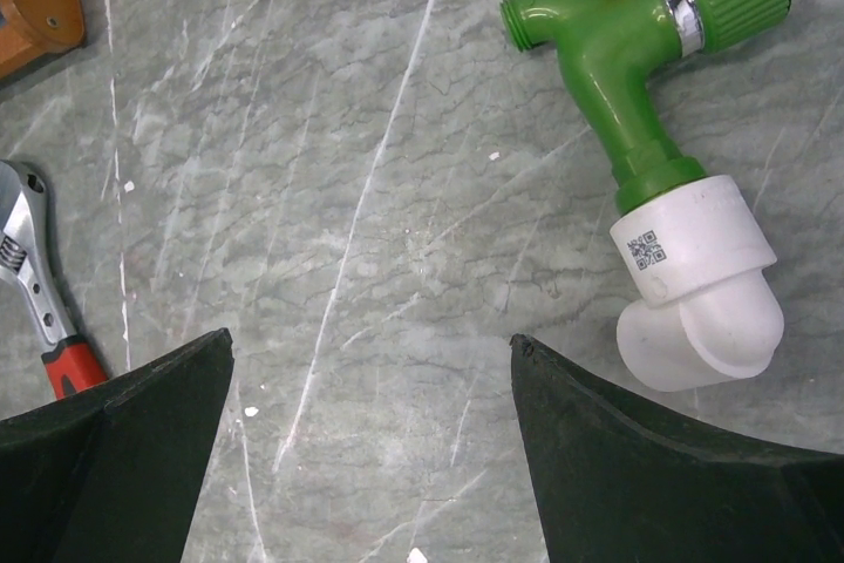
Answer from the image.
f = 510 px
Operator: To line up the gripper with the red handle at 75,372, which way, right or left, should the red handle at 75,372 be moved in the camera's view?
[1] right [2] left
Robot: 1
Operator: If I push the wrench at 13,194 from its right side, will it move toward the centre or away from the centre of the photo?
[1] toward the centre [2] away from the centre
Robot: 2
